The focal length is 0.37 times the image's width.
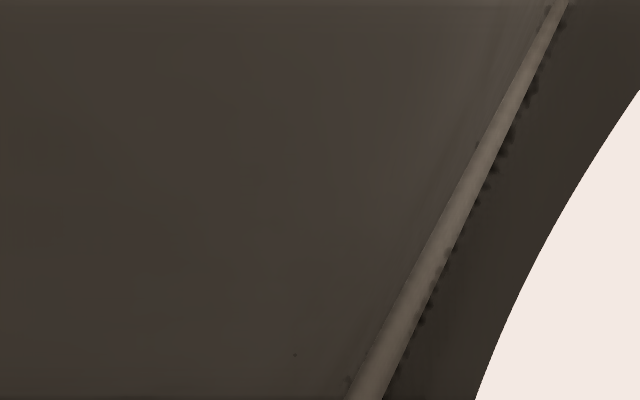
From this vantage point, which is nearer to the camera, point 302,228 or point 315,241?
point 302,228

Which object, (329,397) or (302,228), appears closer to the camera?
(302,228)

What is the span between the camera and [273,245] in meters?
0.134

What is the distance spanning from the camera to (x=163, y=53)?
6.3 cm

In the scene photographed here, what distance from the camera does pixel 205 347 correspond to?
0.396 ft

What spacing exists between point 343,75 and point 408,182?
227mm

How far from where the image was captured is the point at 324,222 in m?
0.173

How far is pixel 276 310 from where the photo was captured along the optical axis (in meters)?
0.165

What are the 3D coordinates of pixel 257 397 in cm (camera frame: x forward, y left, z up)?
(19.5, 4.9, -15.4)

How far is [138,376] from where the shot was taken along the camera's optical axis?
0.312 ft

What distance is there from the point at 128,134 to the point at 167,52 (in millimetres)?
23

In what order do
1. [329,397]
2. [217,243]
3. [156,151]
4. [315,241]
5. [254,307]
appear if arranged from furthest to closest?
[329,397]
[315,241]
[254,307]
[217,243]
[156,151]

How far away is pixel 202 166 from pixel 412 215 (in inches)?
16.30

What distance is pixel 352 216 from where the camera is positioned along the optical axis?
0.211m

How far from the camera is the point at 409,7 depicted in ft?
0.505

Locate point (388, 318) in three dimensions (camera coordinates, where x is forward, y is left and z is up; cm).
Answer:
(76.0, -20.8, -36.1)

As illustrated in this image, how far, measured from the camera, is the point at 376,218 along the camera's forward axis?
0.270 meters

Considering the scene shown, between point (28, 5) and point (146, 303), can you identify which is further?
point (146, 303)

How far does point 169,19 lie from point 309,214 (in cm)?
10.9

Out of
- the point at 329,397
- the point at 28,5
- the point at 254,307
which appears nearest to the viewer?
the point at 28,5

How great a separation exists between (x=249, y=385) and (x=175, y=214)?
156 millimetres

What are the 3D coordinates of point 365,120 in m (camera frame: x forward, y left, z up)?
(0.164, -0.030, 0.052)

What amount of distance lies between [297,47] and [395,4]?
84 millimetres
